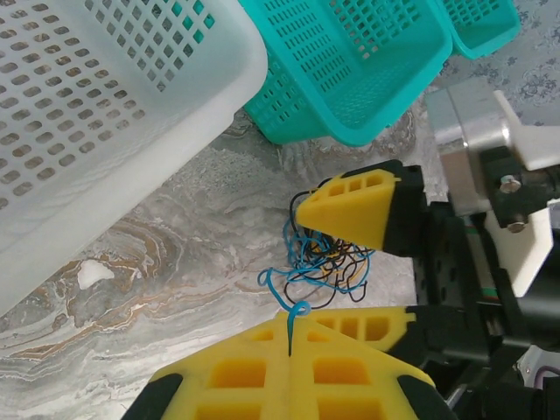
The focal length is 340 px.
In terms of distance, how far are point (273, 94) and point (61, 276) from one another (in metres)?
0.20

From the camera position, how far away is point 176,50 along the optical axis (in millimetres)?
230

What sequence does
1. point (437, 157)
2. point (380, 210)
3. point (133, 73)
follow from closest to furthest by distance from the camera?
1. point (380, 210)
2. point (133, 73)
3. point (437, 157)

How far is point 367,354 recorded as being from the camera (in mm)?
71

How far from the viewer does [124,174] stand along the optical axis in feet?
0.50

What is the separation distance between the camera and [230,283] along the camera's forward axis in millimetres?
282

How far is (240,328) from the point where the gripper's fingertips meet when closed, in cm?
19.7

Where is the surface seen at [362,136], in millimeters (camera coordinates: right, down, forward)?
(58, -55, 252)

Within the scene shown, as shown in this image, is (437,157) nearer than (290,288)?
No

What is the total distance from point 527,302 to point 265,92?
0.23 meters

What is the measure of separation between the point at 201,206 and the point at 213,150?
0.169 ft

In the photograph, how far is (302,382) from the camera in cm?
6.1

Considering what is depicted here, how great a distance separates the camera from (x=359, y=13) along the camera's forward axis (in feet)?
1.33

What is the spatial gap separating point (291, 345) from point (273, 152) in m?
0.28

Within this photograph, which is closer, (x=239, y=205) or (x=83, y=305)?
(x=83, y=305)

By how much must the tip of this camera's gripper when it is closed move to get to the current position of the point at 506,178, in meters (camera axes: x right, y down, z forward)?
(0.072, -0.046, 0.019)

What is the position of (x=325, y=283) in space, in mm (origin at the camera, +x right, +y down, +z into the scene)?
(39, 70, 328)

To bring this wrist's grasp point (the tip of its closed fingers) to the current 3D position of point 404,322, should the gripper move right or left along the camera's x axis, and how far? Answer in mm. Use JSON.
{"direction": "right", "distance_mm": 46}

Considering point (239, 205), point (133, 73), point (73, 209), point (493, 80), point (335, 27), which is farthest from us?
point (493, 80)

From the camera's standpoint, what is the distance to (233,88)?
0.644 feet

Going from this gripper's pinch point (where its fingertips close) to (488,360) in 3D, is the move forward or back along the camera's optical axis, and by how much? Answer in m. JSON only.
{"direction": "forward", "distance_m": 0.028}

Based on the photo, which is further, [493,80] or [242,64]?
[493,80]

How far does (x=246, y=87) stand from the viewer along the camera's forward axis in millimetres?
201

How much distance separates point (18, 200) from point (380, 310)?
0.730ft

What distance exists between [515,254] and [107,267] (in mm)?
238

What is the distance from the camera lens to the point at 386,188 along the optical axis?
19.7 centimetres

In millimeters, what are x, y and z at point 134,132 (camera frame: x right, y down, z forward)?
(-115, -60, 262)
